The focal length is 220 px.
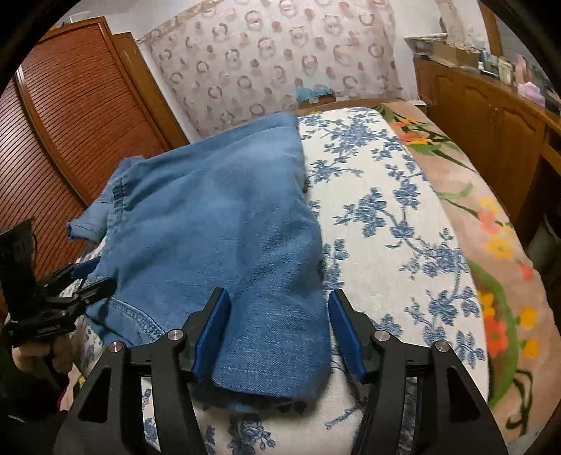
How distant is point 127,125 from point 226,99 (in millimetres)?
1168

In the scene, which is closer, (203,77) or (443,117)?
(443,117)

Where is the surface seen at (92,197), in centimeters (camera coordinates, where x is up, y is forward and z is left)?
(21.1, 75.8, 84.5)

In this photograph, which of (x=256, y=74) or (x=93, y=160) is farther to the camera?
(x=256, y=74)

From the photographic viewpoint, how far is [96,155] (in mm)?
766

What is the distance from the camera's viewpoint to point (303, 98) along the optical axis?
63.11 inches

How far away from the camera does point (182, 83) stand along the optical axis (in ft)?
5.46

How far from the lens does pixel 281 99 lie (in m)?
1.75

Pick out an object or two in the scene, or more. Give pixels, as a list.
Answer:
- jeans (217, 224)
- floral blanket (491, 224)
- slatted wooden door (81, 116)

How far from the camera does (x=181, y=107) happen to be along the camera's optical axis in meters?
1.88

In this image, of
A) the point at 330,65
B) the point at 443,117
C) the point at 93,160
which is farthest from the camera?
the point at 330,65

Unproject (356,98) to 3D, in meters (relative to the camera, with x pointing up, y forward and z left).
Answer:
(1.288, 1.591, -0.720)

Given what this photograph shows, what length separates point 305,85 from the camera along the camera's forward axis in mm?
1612

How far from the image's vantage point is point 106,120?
2.611 feet

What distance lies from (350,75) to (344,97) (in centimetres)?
22.8

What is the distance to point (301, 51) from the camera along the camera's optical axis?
136.7 centimetres

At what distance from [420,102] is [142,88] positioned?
2.15 meters

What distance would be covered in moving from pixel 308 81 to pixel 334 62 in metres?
0.30
